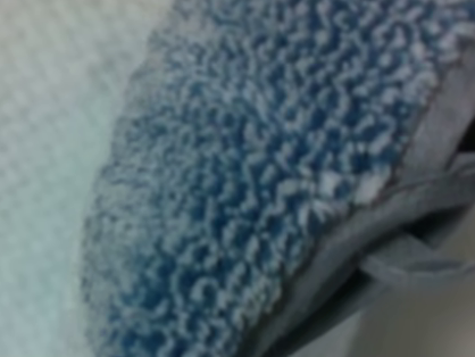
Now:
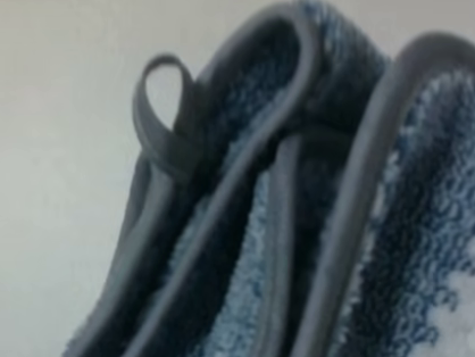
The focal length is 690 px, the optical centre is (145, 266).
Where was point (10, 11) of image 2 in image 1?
out of view
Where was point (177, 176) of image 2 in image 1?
out of view
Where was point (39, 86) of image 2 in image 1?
out of view
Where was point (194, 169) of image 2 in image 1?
out of view
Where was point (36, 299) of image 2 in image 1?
out of view
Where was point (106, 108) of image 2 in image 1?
out of view
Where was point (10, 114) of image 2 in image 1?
out of view
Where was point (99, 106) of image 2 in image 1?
out of view
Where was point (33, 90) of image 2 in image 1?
out of view
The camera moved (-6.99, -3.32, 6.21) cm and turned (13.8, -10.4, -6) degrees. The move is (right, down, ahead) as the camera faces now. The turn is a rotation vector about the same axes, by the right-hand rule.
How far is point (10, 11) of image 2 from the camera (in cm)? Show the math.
In image 1: out of view, so can't triangulate
Estimated depth ≈ 25.0 cm
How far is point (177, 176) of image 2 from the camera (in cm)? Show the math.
In image 1: out of view, so can't triangulate
Estimated depth ≈ 20.9 cm
